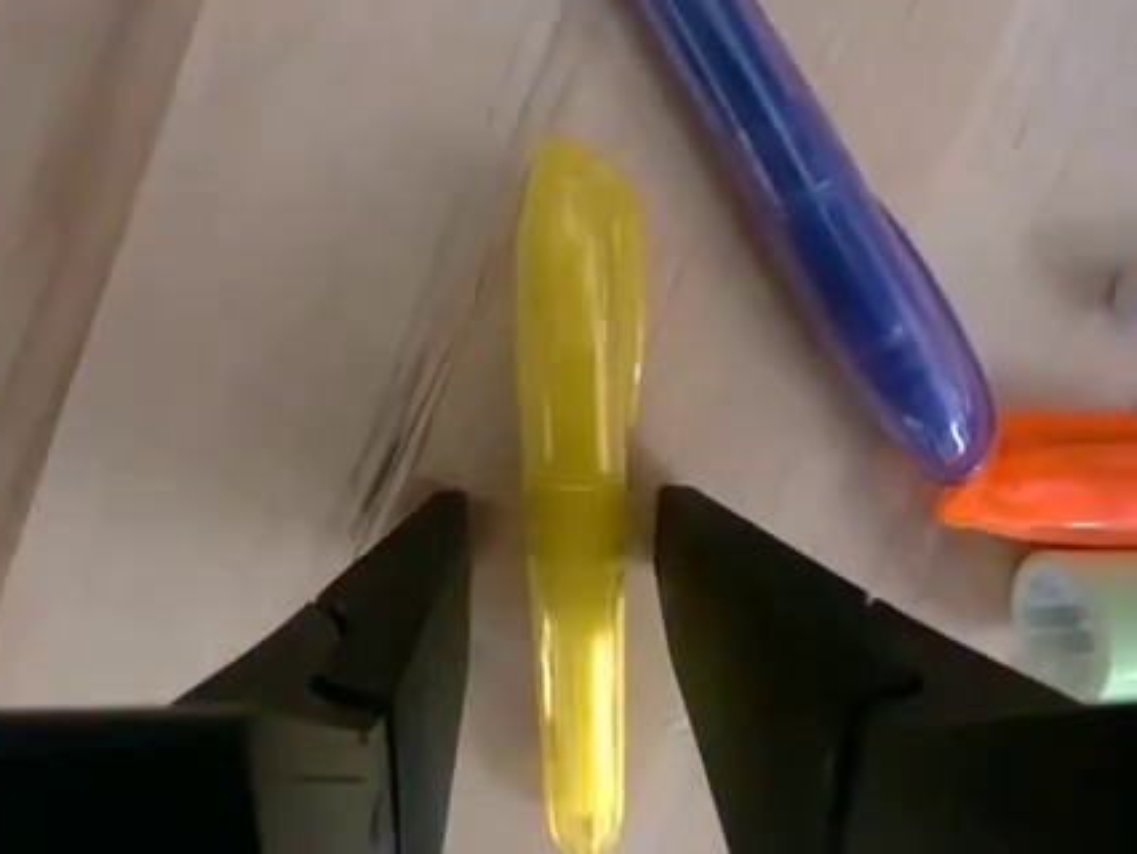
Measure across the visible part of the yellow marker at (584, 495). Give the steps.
Real span ≈ 1.2 cm
Edge pixels: (521, 495), (625, 495)
Span in pixels = 625 - 521 = 104 px
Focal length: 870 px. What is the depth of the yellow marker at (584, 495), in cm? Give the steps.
Depth = focal length * real span / span in pixels = 870 * 1.2 / 104 = 10.0 cm
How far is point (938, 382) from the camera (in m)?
0.094
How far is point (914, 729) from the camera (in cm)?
5.3
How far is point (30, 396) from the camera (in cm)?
10.5
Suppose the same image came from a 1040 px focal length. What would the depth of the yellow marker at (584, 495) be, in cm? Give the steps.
Depth = focal length * real span / span in pixels = 1040 * 1.2 / 104 = 12.0 cm
